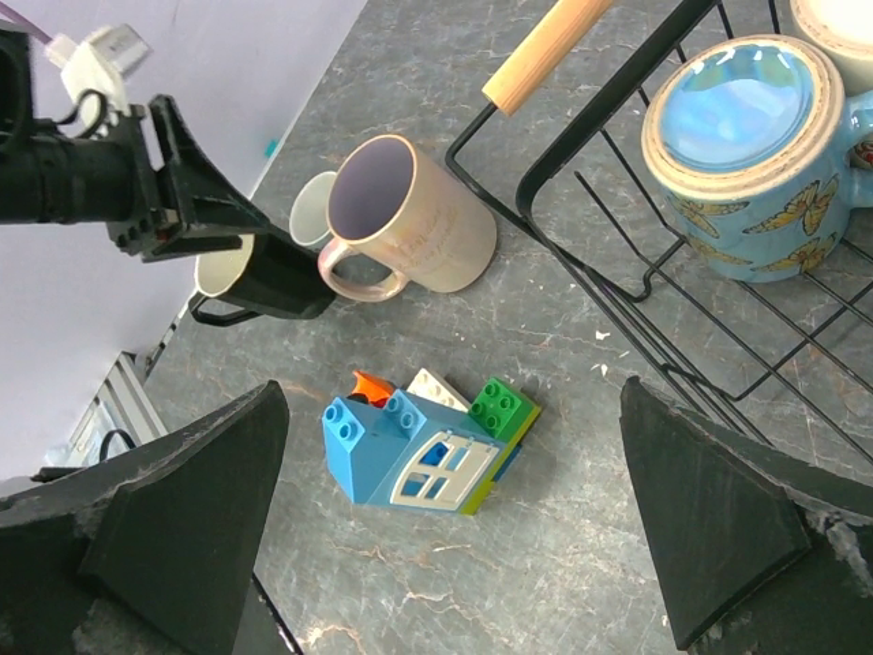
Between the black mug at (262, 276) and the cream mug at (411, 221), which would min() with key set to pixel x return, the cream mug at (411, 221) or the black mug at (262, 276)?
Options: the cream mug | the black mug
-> the black mug
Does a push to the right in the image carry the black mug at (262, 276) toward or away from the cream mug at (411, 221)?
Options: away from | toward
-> toward
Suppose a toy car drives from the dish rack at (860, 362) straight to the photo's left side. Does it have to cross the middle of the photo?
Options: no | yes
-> yes
